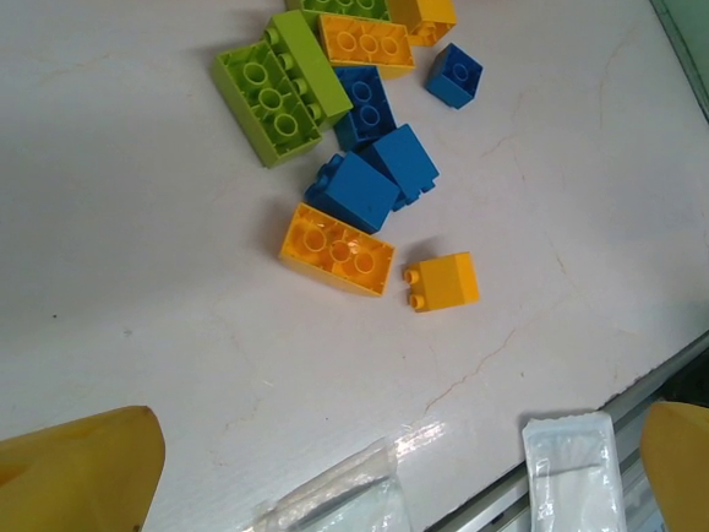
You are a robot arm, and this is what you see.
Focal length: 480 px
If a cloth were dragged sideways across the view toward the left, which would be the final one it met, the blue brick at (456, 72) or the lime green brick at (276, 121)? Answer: the lime green brick
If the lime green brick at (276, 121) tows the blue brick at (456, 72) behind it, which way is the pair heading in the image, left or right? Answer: left
